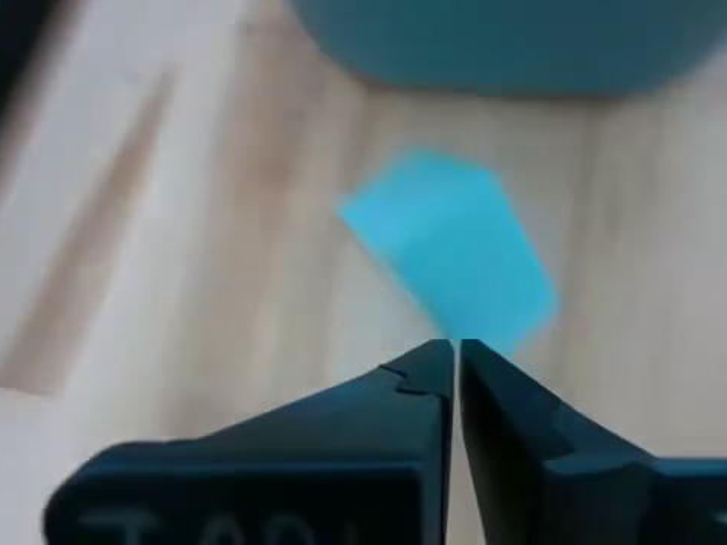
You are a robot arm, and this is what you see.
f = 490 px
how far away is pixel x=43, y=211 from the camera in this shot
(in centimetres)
14.4 cm
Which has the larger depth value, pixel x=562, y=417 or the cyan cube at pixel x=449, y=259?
The cyan cube at pixel x=449, y=259
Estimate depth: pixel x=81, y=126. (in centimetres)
15.0 cm
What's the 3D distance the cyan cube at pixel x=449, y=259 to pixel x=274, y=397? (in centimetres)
5.4 cm
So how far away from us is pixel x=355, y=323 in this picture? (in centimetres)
12.2 cm
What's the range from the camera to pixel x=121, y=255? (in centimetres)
13.7 cm
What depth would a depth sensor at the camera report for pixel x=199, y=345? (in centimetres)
12.7 cm
